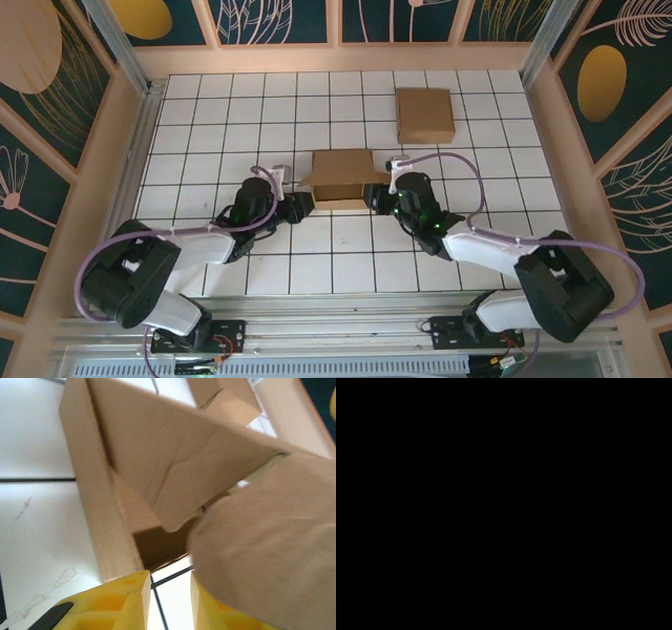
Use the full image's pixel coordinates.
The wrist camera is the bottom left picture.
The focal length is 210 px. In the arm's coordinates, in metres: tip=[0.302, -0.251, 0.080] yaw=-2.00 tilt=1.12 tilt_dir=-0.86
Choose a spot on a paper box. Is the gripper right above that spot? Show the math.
Paper box: at (158, 478)
Where the gripper would land: (98, 593)
Gap right in the picture ~ -0.011 m (as if seen from straight overhead; perspective puts the point's pixel right of the landing spot)
Gap up in the picture ~ 0.049 m
Picture right, in the arm's axes = (cos(yaw), sin(yaw)) = (cos(-2.00), sin(-2.00)) = (-0.416, -0.909)
Picture up, in the arm's axes = (-sin(yaw), cos(yaw)) = (0.909, -0.416)
Move = gap right * picture right + gap up * picture up = -0.011 * (-0.416, -0.909) + 0.049 * (0.909, -0.416) = (0.049, -0.010) m
New position = tip + move = (0.302, -0.251) + (0.049, -0.010) = (0.351, -0.261) m
Length of the move = sqrt(0.049**2 + (-0.010)**2) = 0.050 m
Lined up (within 0.02 m)? 0.050 >= 0.02, so no
